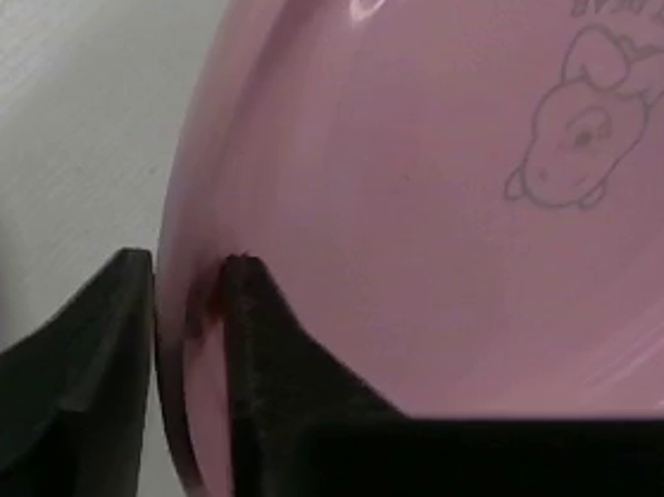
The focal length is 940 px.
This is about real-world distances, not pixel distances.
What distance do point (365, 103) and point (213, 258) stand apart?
1.41 inches

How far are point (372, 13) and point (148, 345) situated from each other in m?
0.06

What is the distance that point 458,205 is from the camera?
174mm

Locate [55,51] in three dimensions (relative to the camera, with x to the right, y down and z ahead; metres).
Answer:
(-0.109, -0.078, 0.355)

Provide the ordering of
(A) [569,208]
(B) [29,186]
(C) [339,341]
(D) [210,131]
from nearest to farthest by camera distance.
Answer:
1. (D) [210,131]
2. (C) [339,341]
3. (A) [569,208]
4. (B) [29,186]

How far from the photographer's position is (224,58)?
0.11 meters

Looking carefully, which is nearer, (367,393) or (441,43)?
(367,393)

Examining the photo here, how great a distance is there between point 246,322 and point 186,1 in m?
0.29

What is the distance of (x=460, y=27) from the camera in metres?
0.15

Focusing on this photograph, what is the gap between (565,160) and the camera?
7.27 inches

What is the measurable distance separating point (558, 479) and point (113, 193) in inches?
13.62

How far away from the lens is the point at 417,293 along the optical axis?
0.18 metres

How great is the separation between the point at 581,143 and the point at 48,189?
0.23 m

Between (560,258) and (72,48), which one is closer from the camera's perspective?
(560,258)

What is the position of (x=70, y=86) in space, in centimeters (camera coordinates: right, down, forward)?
(-10.4, -6.4, 35.8)

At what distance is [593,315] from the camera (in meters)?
0.22

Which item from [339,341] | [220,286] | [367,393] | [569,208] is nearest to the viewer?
[367,393]

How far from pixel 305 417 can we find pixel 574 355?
0.490ft

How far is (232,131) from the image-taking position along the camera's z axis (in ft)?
0.37

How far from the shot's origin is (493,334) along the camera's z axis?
0.20 metres

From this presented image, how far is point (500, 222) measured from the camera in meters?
0.18

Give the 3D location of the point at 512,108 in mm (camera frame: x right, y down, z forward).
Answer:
(31, -25, 168)

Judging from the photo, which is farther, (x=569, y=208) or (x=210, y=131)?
(x=569, y=208)
